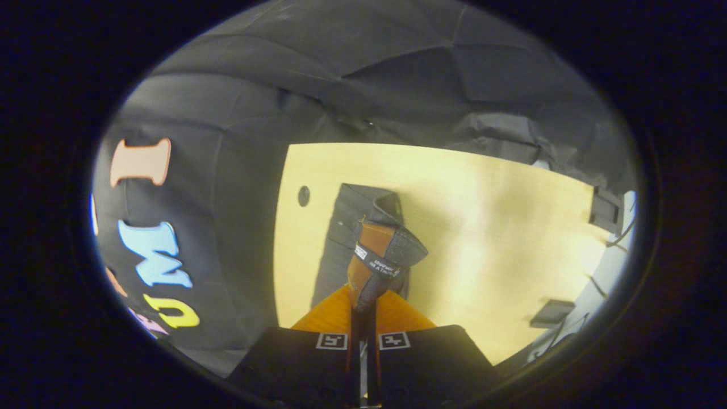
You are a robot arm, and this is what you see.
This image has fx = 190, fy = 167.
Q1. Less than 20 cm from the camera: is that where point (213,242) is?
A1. No.

